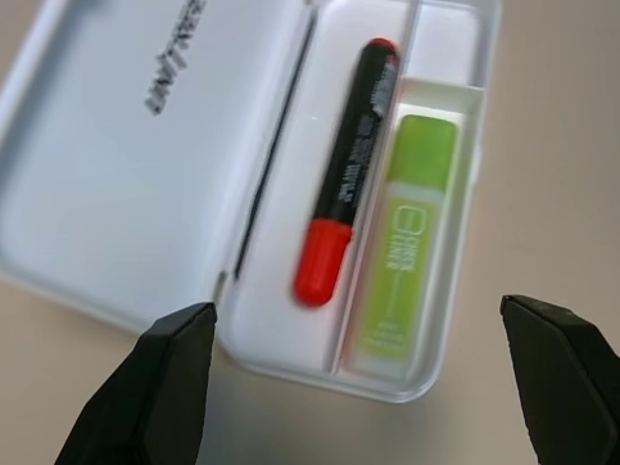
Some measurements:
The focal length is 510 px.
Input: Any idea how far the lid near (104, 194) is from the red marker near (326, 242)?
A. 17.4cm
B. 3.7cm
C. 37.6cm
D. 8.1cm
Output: D
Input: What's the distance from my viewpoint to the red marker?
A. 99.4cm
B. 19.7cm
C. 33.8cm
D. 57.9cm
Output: B
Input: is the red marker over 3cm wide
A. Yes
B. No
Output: B
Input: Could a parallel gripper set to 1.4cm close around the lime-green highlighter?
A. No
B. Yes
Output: A
